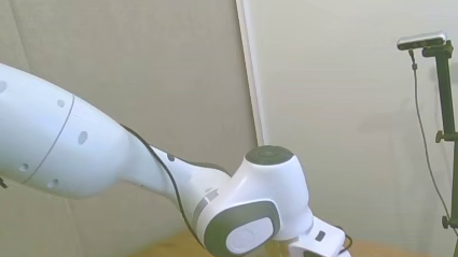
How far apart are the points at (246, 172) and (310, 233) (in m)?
0.148
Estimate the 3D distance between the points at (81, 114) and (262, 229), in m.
0.270
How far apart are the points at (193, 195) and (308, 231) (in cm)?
18.2
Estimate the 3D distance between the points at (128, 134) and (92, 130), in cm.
6.0
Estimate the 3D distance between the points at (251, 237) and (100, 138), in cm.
23.7
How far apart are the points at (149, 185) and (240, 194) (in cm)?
14.1
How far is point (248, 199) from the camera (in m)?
0.585
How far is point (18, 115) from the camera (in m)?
0.405
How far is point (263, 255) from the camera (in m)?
0.731
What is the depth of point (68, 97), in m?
0.450
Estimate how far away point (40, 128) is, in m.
0.416
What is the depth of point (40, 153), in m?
0.420
